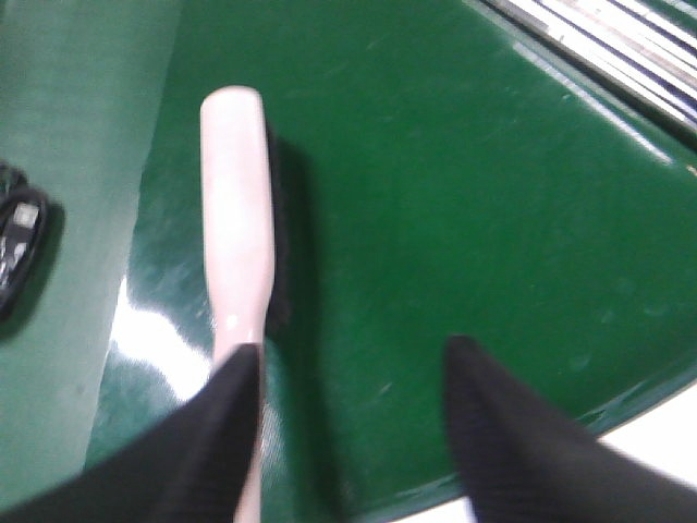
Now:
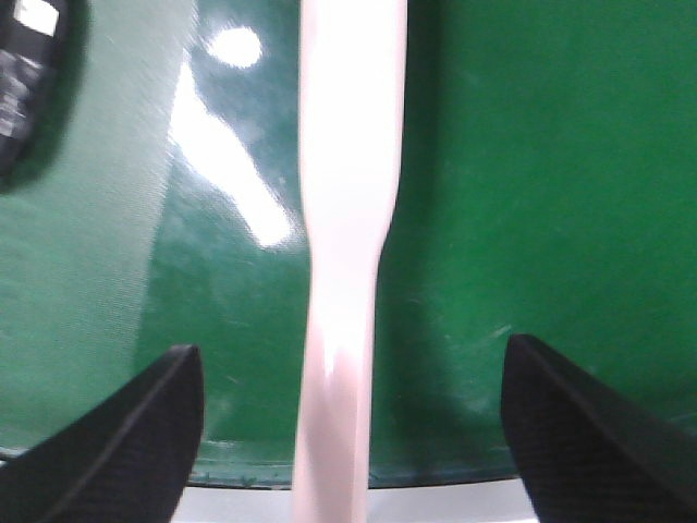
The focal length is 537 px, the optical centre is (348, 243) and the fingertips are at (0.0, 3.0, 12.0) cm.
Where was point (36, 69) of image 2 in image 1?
[20, 249]
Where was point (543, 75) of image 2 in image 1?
[379, 205]
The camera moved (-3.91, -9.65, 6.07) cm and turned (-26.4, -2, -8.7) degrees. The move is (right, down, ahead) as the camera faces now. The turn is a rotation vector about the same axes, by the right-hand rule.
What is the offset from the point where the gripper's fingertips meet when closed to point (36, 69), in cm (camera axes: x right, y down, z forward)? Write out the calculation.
Same point in image 1: (20, 249)
Lens distortion: small
Without the rotation = (20, 249) rotated by (26.4, 2, 8.7) degrees = (27, -70)
Parallax in y = -70 - 69 = -139 px
Pixels from centre = -70 - 243 = -313 px
Depth = (focal length * move down - pixels from centre * move ahead) / parallax = (537 * (-9.65) - (-313) * 6.07) / (-139) = (-5182.05 - (-1899.91)) / (-139) = -3282.14 / (-139) = 23.6 cm
Right of the camera = (x - centre x) * depth / focal length = (36 - 348) * 23.6 / 537 = -13.7 cm
Down from the camera = (y - centre y) * depth / focal length = (69 - 243) * 23.6 / 537 = -7.6 cm
Offset = (right, down, depth) - fingertips = (-13.7, -7.6, 23.6) - (0.0, 3.0, 12.0) = (-13.7, -10.6, 11.6) cm
Is that point where the fingertips would close? no
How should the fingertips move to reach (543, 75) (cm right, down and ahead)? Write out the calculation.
Same point in image 1: (379, 205)
Lens distortion: small
Without the rotation = (379, 205) rotated by (26.4, 2, 8.7) degrees = (432, -64)
Parallax in y = -64 - 75 = -139 px
Pixels from centre = -64 - 243 = -307 px
Depth = (focal length * move down - pixels from centre * move ahead) / parallax = (537 * (-9.65) - (-307) * 6.07) / (-139) = (-5182.05 - (-1863.49)) / (-139) = -3318.56 / (-139) = 23.9 cm
Right of the camera = (x - centre x) * depth / focal length = (543 - 348) * 23.9 / 537 = 8.7 cm
Down from the camera = (y - centre y) * depth / focal length = (75 - 243) * 23.9 / 537 = -7.5 cm
Offset = (right, down, depth) - fingertips = (8.7, -7.5, 23.9) - (0.0, 3.0, 12.0) = (8.7, -10.5, 11.9) cm
Is that point where the fingertips would close? no
